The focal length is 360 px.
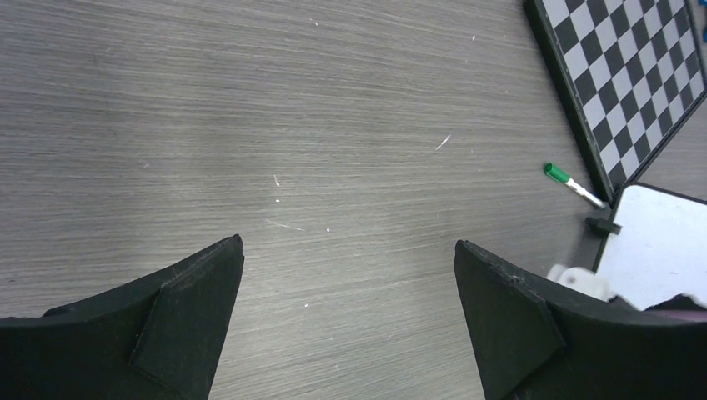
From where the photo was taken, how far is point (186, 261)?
0.112 meters

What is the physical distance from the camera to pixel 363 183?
35.2cm

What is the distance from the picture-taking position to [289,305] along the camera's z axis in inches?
12.99

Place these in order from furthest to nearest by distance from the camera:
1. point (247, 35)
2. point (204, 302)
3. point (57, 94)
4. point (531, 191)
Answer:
point (531, 191), point (247, 35), point (57, 94), point (204, 302)

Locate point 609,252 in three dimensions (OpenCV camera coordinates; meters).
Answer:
(0.349, 0.069, 0.486)

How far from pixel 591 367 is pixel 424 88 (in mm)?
346

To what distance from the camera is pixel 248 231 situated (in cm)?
30.9

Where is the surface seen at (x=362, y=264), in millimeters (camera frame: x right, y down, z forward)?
(9, 62, 360)

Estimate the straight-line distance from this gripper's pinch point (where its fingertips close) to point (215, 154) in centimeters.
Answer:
18.9

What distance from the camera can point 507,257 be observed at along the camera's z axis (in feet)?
1.469

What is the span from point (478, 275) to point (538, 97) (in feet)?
1.348

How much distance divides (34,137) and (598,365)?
32.3 centimetres

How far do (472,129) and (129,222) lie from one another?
1.138 feet

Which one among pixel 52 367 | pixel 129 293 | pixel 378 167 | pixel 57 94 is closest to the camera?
pixel 52 367

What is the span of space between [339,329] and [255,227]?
133 mm

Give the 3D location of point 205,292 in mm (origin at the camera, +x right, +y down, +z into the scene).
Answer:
(-46, 28, 111)

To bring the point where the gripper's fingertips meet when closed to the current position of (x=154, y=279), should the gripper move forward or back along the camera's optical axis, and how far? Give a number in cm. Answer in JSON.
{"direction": "back", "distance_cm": 5.2}

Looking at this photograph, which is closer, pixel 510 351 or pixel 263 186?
pixel 510 351

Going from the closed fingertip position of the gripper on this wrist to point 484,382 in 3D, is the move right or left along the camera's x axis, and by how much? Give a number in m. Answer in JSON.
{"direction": "right", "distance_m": 0.045}

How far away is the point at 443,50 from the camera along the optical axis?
38.1 centimetres

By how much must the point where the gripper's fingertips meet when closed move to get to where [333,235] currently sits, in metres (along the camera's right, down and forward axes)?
(-0.017, 0.013, 0.194)

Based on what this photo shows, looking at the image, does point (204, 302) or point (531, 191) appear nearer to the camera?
point (204, 302)

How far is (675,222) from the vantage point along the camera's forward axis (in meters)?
0.456

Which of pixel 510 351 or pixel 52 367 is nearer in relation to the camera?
pixel 52 367

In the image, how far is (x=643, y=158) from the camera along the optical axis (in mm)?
527

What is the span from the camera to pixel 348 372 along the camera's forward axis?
362 millimetres

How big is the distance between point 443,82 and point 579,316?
0.355 metres
